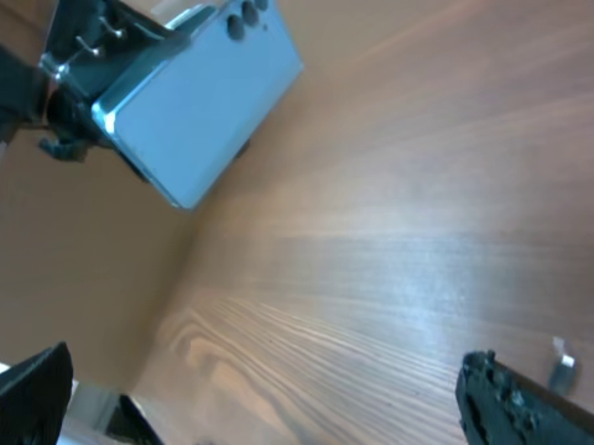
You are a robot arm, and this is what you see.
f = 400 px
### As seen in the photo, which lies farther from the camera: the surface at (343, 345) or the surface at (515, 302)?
the surface at (343, 345)

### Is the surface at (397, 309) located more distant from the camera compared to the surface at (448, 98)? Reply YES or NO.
NO

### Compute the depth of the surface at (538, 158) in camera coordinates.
404 mm

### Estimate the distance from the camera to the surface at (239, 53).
246 mm

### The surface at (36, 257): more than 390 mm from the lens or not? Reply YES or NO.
YES

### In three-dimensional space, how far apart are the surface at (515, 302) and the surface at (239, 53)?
307 mm

